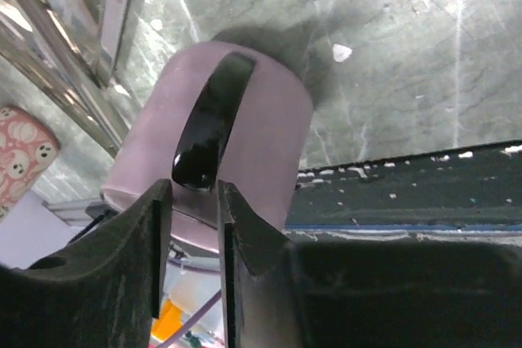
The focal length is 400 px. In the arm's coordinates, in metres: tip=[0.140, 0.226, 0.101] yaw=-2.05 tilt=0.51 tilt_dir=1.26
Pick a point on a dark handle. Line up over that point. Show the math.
Dark handle: pixel (210, 132)
Where the gripper would land: (224, 148)
Gap right in the picture ~ -0.005 m
Gap up in the picture ~ 0.011 m
Picture right, in the arm's axes = (cos(yaw), sin(yaw)) = (cos(-2.05), sin(-2.05)) = (-0.461, -0.887)
Picture up, in the arm's axes = (-sin(yaw), cos(yaw)) = (0.887, -0.461)
Move = gap right * picture right + gap up * picture up = -0.005 * (-0.461, -0.887) + 0.011 * (0.887, -0.461) = (0.012, -0.001) m
Goal = tip + move = (0.140, 0.226) + (0.012, -0.001) = (0.152, 0.225) m
Length of the move = sqrt(0.012**2 + (-0.001)**2) = 0.012 m
Lined up to begin with (within 0.02 m)? 0.012 < 0.02, so yes
